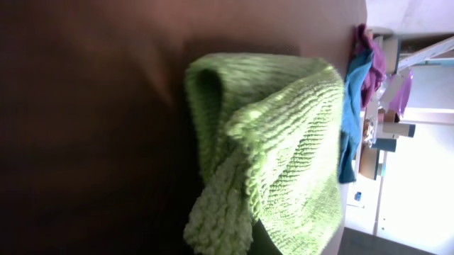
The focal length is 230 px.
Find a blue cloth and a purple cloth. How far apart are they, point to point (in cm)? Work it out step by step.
Blue cloth: pixel (360, 66), depth ~ 45.8 cm
Purple cloth: pixel (376, 76), depth ~ 54.8 cm
Gap in the image plane ~ 9.1 cm
Depth gap = 54.8 - 45.8 = 9.0 cm
Total distance = sqrt(gap in the image plane**2 + depth gap**2) = sqrt(9.1**2 + 9.0**2) = 12.8 cm
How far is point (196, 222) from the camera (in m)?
0.067
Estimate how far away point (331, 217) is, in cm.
14.1
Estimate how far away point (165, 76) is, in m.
0.075
